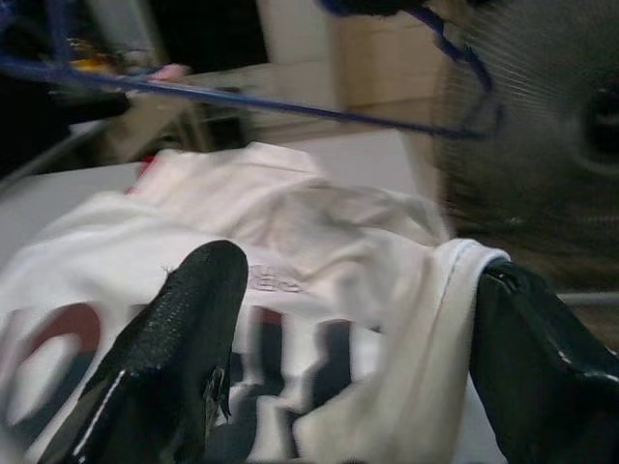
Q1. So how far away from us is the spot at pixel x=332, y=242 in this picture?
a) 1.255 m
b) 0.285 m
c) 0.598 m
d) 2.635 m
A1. b)

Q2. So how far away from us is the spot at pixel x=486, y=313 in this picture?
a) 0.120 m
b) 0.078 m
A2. b)

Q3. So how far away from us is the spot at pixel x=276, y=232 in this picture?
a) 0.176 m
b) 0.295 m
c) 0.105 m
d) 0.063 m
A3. b)

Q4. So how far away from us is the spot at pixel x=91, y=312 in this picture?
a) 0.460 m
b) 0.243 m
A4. b)

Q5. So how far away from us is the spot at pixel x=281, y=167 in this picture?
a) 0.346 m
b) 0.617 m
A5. a)

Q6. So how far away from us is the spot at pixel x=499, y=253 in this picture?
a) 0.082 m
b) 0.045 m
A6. a)

